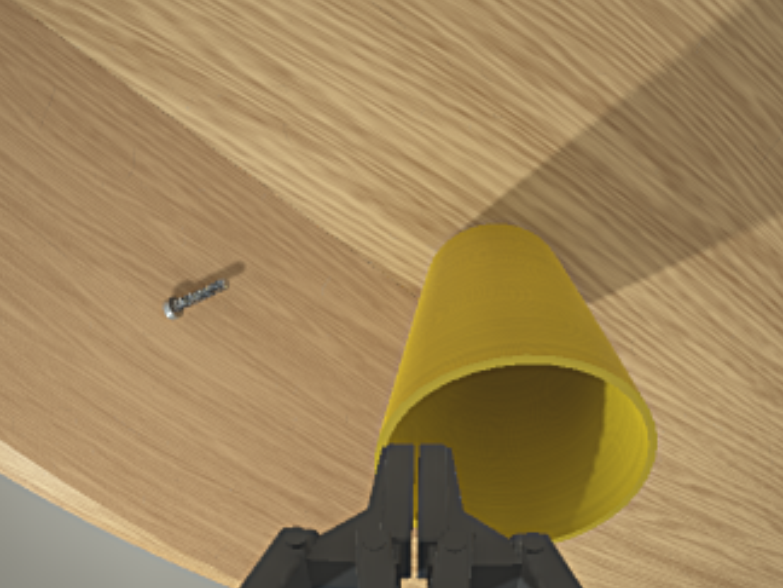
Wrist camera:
### Need the left-right offset of the bolt wrt the fingertips.
111 mm to the left

### Is the closest approach of the TCP's axis to the spot at (424, 117) within 20 mm?
no

### what sideways move puts the gripper in line with the cup?
45 mm to the right

### Camera view: the spot at (308, 148) left or right of the gripper?
left

